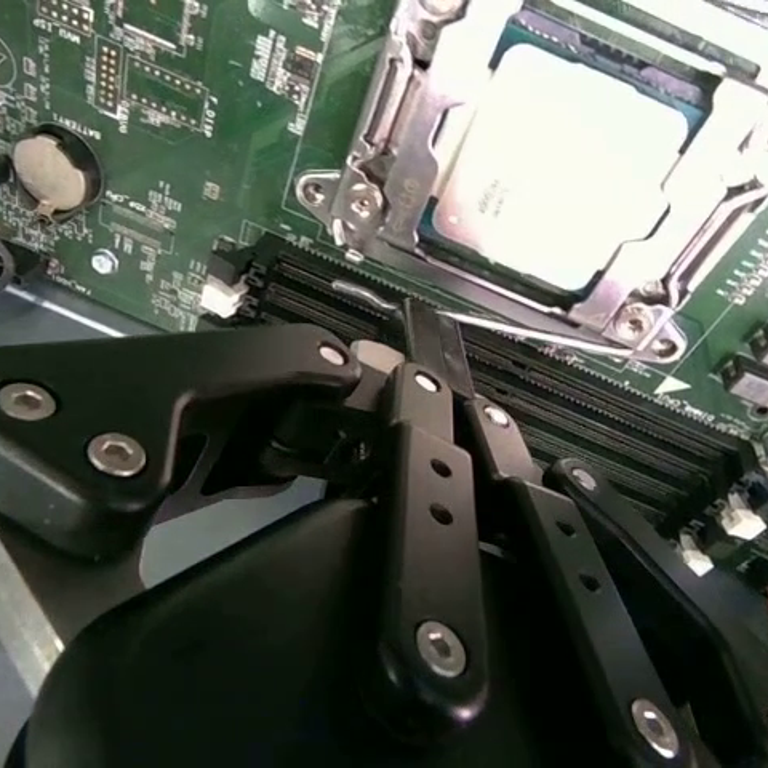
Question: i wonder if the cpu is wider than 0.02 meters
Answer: yes

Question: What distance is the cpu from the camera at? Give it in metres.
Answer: ~0.129 meters

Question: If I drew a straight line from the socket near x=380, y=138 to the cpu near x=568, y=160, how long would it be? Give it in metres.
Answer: ~0.040 meters

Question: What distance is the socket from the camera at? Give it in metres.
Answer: ~0.137 meters

